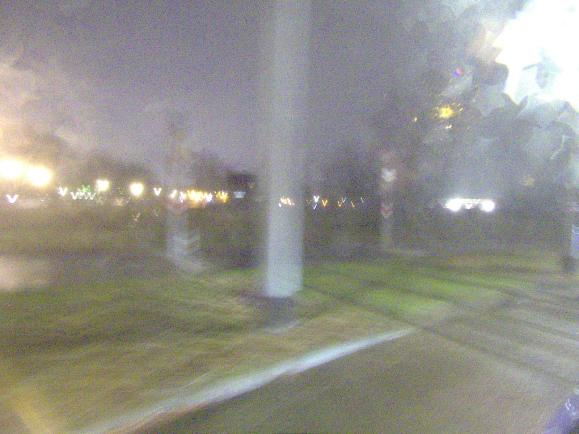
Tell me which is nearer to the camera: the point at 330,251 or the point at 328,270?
the point at 328,270

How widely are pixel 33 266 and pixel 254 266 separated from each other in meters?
4.77

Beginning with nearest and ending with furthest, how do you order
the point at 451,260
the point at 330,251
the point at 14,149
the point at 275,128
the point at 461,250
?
the point at 275,128
the point at 451,260
the point at 330,251
the point at 461,250
the point at 14,149

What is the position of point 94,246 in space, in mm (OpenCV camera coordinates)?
(-5892, 852, 11018)

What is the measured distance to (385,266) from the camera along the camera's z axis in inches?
364

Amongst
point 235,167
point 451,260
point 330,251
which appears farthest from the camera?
point 235,167

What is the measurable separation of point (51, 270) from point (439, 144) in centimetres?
1941

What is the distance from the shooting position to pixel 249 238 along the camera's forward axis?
52.5 ft

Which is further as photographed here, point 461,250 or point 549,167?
point 549,167

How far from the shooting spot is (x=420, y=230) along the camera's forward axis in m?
19.1

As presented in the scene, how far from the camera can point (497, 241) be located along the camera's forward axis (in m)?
15.7

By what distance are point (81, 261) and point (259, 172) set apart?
44076mm

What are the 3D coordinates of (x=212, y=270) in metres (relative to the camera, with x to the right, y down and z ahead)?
(-1.73, 1.15, 8.11)

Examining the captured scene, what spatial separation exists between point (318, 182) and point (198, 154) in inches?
1495

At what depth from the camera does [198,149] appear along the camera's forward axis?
31.6ft

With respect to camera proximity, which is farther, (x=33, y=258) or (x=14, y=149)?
(x=14, y=149)

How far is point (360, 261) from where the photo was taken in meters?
10.1

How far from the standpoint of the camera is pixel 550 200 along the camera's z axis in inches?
2495

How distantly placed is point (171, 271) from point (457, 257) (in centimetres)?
840

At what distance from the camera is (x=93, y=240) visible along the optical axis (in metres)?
12.1

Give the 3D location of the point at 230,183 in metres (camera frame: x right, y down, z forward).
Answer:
(-8.99, -4.95, 55.13)

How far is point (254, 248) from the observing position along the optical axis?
1242 cm

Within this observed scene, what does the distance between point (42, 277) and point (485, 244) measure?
1463 cm
